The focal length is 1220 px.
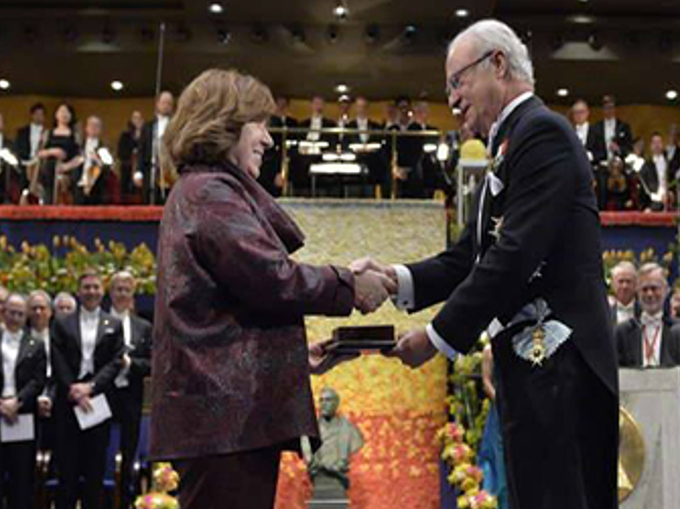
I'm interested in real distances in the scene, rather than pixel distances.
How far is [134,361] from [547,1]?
10090 mm

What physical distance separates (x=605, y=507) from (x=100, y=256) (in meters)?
8.01

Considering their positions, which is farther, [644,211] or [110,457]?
[644,211]

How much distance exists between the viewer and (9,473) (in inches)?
274

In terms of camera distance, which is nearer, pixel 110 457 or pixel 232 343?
pixel 232 343

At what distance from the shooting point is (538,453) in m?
2.48

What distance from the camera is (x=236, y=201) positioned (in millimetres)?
2588

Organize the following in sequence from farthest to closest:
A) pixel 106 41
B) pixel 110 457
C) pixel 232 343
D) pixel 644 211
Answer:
pixel 106 41 → pixel 644 211 → pixel 110 457 → pixel 232 343

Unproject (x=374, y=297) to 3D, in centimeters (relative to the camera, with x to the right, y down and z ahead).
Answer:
(8, 10, 272)

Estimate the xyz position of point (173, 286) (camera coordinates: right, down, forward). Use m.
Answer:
(-0.35, 0.07, 2.59)

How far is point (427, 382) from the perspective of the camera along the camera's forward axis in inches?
338

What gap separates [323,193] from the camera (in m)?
10.9

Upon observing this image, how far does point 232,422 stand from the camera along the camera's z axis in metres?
2.48

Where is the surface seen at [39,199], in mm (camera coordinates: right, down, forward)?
(-2881, -516, 12038)

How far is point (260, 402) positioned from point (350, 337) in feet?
0.90

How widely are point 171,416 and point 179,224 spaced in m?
0.41

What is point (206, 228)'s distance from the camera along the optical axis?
2546 mm

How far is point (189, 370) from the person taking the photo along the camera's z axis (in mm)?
2526

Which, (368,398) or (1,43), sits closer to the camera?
(368,398)

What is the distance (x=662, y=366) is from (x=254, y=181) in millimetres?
2972

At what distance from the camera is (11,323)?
7273 millimetres

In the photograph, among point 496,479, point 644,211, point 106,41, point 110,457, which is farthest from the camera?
point 106,41

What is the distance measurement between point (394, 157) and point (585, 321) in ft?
28.1
